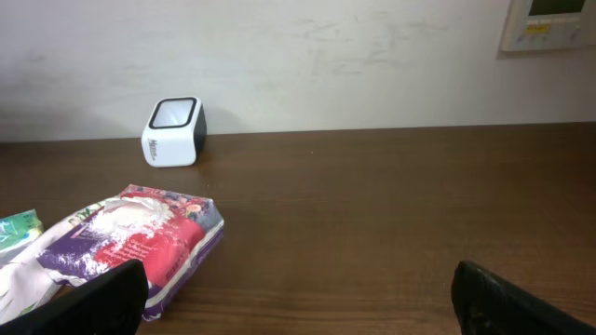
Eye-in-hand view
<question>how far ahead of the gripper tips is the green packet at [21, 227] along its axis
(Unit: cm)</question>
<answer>Around 19.5 centimeters to go.</answer>
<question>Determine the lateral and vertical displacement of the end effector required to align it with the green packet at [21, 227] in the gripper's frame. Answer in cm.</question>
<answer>Go 29.9 centimeters left and 12.5 centimeters down.</answer>
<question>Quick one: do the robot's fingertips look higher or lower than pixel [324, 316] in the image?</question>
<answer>In the image, the robot's fingertips appear higher than pixel [324, 316].</answer>
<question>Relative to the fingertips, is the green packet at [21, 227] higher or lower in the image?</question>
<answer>In the image, the green packet at [21, 227] appears higher than the fingertips.</answer>
